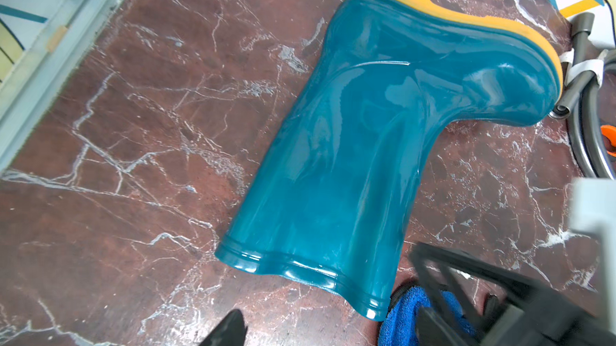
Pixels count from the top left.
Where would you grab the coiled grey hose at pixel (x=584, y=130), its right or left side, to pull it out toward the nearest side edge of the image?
right
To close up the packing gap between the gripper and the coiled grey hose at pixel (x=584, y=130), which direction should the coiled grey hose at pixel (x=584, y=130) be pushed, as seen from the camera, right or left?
left
